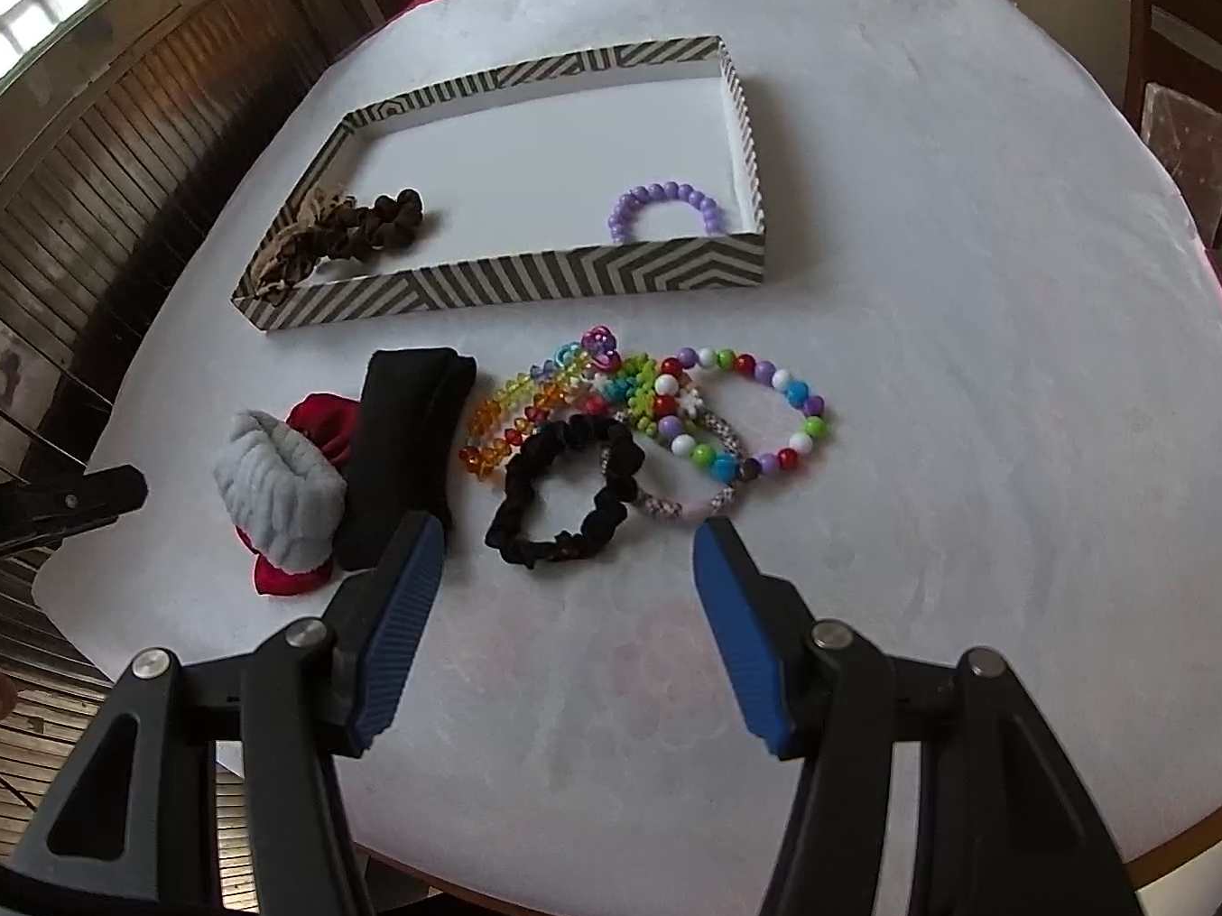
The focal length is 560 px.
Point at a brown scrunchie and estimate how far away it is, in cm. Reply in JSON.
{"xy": [334, 228], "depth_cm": 33.3}
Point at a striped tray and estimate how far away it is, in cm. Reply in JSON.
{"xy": [725, 261], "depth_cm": 24.4}
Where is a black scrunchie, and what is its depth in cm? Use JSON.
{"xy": [579, 432], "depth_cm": 22.4}
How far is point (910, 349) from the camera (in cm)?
21.9
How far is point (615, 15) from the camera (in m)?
0.429
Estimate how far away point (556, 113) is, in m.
0.389
